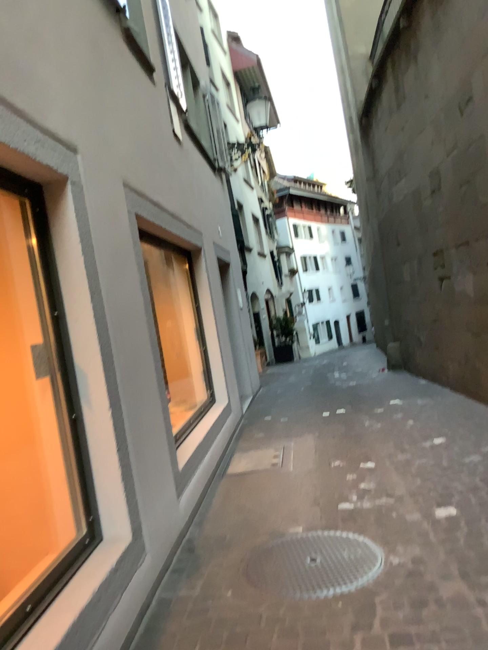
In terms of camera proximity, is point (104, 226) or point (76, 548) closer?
point (76, 548)

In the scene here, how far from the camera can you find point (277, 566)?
269cm

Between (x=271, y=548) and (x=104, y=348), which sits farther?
(x=271, y=548)

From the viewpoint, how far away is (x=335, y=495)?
3555 millimetres

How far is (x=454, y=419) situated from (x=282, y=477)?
5.91ft

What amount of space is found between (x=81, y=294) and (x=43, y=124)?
0.75 m

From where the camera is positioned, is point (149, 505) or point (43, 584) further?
point (149, 505)

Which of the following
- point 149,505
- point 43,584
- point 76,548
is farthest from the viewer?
point 149,505

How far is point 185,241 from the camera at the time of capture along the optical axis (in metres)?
4.82

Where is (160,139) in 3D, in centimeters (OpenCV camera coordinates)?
(-69, -150, 452)

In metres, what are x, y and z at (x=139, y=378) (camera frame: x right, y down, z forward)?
(-0.55, 0.32, 2.86)

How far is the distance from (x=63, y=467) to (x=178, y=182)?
3.14 meters

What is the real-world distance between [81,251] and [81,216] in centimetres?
17

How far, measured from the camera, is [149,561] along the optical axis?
8.46 ft

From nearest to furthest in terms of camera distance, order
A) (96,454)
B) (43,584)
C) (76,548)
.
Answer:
(43,584), (76,548), (96,454)

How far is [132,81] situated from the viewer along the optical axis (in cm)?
384

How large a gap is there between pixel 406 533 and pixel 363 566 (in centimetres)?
39

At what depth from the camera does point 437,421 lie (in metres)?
4.84

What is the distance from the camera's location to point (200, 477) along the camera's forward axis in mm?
3980

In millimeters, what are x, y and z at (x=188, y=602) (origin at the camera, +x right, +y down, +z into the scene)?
(-252, 1309, 2482)

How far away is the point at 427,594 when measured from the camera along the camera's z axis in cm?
227

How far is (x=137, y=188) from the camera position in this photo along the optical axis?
3.56 m

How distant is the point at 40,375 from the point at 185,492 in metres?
1.43
